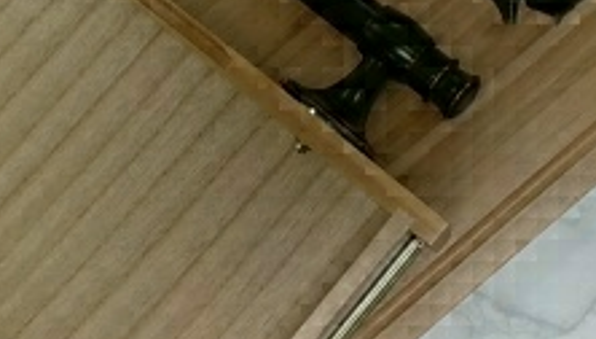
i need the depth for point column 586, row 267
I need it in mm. 417 mm
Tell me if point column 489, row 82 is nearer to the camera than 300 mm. No
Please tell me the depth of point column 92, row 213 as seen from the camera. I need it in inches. 17.9 in
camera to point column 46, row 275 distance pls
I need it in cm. 45.6 cm
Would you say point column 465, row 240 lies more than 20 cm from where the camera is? Yes
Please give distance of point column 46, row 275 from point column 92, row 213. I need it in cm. 4.1 cm
